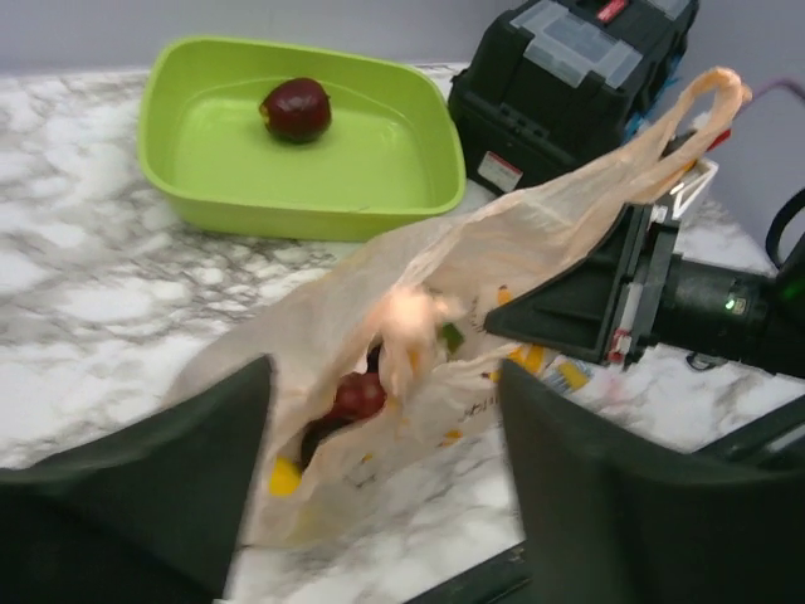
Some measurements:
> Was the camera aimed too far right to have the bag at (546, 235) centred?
No.
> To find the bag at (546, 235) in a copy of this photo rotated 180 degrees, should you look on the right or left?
Left.
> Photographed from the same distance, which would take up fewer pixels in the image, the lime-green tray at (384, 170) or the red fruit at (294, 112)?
The red fruit.
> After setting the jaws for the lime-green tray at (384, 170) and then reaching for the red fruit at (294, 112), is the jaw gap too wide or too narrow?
Too wide.
